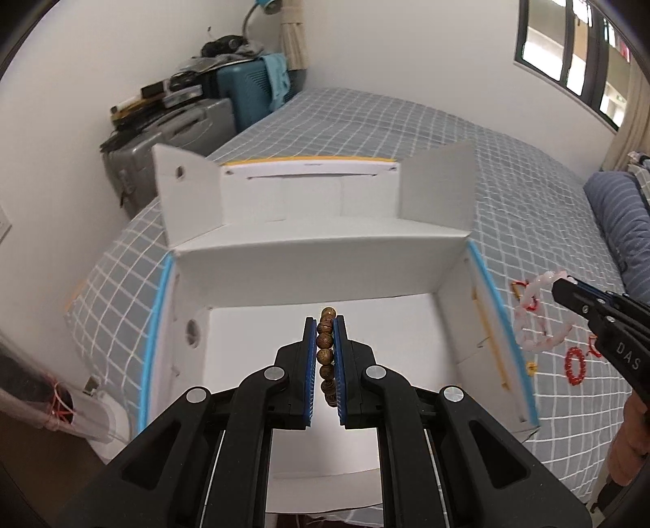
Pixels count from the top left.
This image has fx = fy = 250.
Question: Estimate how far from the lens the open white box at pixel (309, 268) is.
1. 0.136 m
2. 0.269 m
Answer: 2. 0.269 m

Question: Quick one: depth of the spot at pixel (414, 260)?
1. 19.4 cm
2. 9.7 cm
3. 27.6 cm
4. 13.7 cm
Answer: 3. 27.6 cm

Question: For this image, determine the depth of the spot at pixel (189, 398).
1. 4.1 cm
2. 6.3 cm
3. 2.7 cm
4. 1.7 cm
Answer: 2. 6.3 cm

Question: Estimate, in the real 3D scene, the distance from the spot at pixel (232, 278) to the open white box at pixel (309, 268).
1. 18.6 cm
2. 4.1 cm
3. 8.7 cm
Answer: 3. 8.7 cm

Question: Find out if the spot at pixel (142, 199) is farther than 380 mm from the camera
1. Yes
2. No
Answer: 1. Yes

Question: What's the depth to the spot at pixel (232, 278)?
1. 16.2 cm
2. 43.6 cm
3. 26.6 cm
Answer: 3. 26.6 cm

